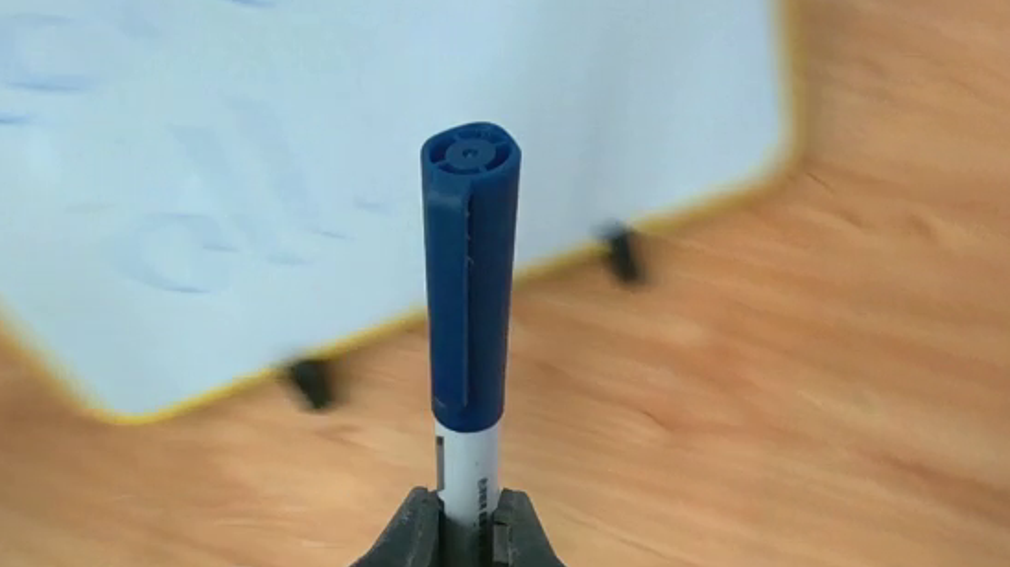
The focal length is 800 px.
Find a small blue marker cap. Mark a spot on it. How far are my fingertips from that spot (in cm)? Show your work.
Where the fingertips would meet: at (473, 509), depth ~ 14.9 cm
Small blue marker cap: at (470, 159), depth ~ 9.5 cm
Ahead = object depth - fingertip depth = 9.5 - 14.9 = -5.4 cm
Right of the fingertips ~ 0.2 cm
Down from the fingertips ~ -4.9 cm
Straight-line distance = sqrt(ahead**2 + right**2 + down**2) = sqrt((-5.4)**2 + 0.2**2 + (-4.9)**2) = 7.3 cm
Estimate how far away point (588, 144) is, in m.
0.32
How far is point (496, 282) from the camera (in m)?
0.10
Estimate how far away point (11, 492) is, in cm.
42.5
